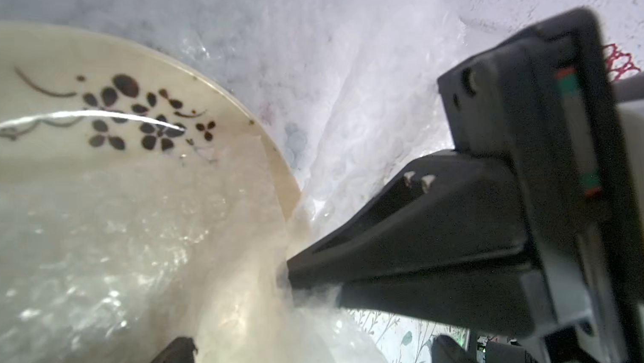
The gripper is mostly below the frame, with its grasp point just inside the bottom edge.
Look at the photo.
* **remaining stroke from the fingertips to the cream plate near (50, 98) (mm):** 21
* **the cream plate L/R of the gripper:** left
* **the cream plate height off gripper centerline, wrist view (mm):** 73 up
